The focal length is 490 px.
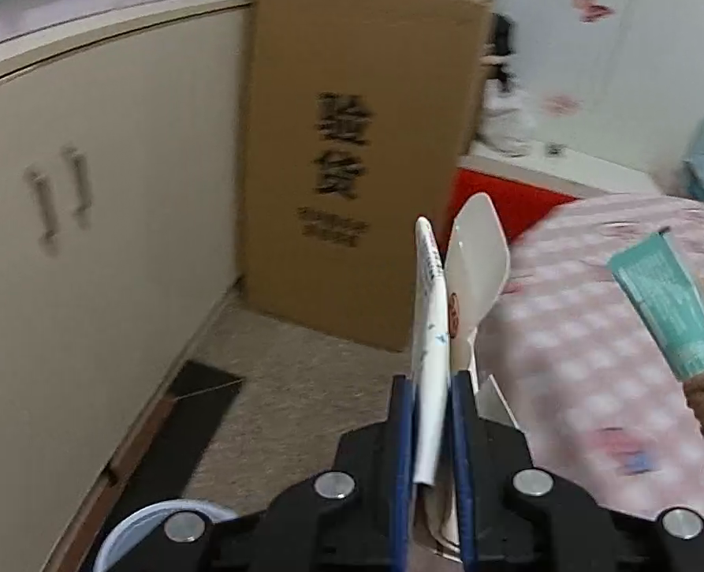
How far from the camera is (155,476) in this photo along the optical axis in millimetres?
861

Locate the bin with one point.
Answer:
(138, 529)

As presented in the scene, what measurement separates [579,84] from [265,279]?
1.129 meters

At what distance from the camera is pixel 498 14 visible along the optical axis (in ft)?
3.928

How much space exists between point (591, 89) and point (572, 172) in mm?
324

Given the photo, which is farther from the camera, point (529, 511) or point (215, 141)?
point (215, 141)

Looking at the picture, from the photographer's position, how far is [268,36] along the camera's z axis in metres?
0.833

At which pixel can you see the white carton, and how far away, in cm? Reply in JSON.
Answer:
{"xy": [435, 323], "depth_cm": 12.7}

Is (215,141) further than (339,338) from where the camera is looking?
No

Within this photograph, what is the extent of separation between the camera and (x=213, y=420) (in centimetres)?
98.6

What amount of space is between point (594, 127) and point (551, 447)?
1.517m

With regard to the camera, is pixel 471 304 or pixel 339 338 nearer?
pixel 471 304

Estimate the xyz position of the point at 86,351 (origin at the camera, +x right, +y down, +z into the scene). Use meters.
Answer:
(-0.429, 0.106, 0.689)

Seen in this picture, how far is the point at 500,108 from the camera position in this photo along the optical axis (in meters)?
1.243

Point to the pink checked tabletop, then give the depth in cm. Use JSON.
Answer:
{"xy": [589, 308], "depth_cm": 26.8}

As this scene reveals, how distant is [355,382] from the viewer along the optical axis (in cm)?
111.7

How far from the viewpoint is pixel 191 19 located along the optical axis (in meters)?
0.684

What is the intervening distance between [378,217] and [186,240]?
0.398 metres

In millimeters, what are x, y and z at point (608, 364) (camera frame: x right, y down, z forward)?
(135, 44, 230)

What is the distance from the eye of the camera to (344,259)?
108.9cm
